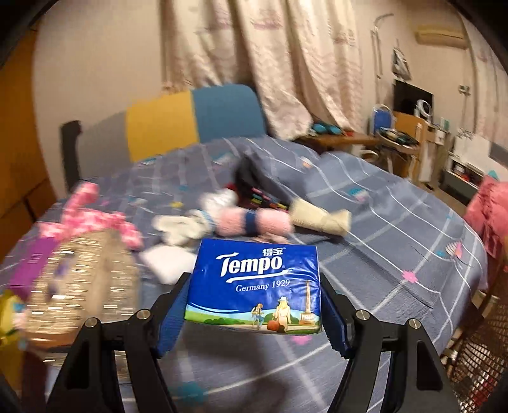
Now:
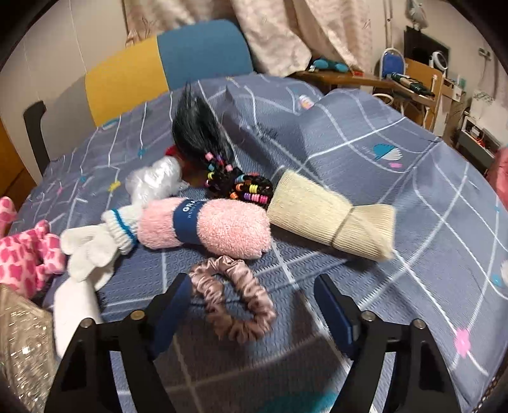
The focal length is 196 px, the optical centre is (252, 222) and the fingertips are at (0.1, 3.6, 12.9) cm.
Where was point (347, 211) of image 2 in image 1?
[326, 214]
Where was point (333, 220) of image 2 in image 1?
[320, 219]
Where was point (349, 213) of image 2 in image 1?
[327, 215]
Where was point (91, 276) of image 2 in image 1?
[181, 245]
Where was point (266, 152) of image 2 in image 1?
[283, 192]
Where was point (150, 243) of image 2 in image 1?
[223, 229]
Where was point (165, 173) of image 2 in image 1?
[228, 197]
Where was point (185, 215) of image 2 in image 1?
[248, 213]
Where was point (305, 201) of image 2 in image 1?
[306, 211]
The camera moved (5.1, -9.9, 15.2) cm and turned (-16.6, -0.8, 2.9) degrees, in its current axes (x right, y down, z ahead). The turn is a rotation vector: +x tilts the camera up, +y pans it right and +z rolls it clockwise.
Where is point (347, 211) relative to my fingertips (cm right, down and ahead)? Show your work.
In image 1: (326, 214)
Lens distortion: small
With the camera's turn undone = (326, 214) rotated by (16.6, 0.8, -2.9) degrees = (332, 150)
Disparity in y = 150 − 211 = -61 px
Pixels from centre = 150 − 222 = -72 px
Depth = (focal length × move down − pixels from centre × move ahead) / disparity = (196 × (-9.9) − (-72) × 15.2) / (-61) = (-1940.4 − (-1094.4)) / (-61) = -846 / (-61) = 13.9 cm
Right of the camera ≈ 7.4 cm
Down from the camera ≈ -0.8 cm
From the fingertips = (right, down, depth) − fingertips = (7.4, -0.8, 13.9) − (0.1, 3.6, 12.9) = (7.3, -4.4, 1.0) cm
Between the fingers? no
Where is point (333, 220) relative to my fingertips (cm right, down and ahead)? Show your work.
In image 1: (320, 219)
Lens distortion: small
With the camera's turn undone = (320, 219) rotated by (16.6, 0.8, -2.9) degrees = (325, 156)
Disparity in y = 156 − 220 = -64 px
Pixels from centre = 156 − 222 = -66 px
Depth = (focal length × move down − pixels from centre × move ahead) / disparity = (196 × (-9.9) − (-66) × 15.2) / (-64) = (-1940.4 − (-1003.2)) / (-64) = -937.2 / (-64) = 14.6 cm
Right of the camera ≈ 6.5 cm
Down from the camera ≈ -0.1 cm
From the fingertips = (right, down, depth) − fingertips = (6.5, -0.1, 14.6) − (0.1, 3.6, 12.9) = (6.4, -3.7, 1.7) cm
Between the fingers? no
